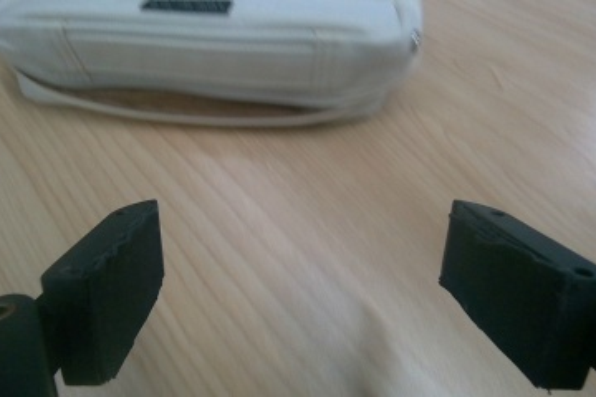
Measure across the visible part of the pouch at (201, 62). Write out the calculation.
Physical size ≈ 20.1 cm
Opposite edges: (10, 62), (413, 62)
Apparent size = 413 - 10 = 403 px
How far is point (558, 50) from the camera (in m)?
0.217
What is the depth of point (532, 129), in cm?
18.5
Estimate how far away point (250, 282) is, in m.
0.146
